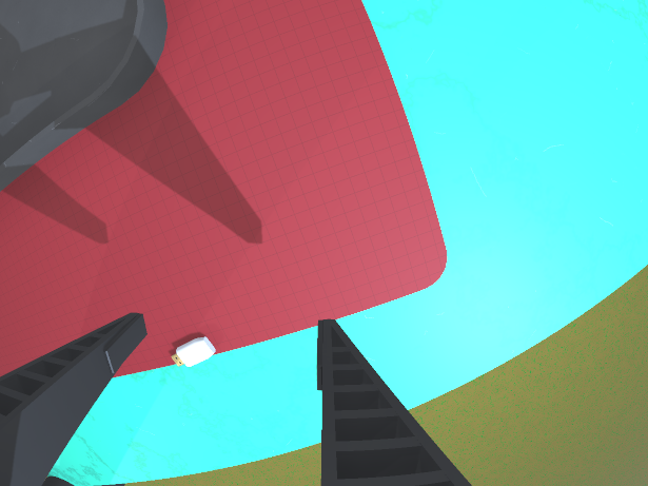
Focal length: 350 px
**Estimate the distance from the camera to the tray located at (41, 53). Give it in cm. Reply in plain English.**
14.6 centimetres or so.

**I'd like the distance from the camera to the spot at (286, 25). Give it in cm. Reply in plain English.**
The depth is 15.1 centimetres.

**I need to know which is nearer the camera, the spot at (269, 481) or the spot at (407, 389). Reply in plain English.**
The spot at (407, 389).

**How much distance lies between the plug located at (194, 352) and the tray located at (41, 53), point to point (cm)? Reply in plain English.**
They're about 21.0 centimetres apart.

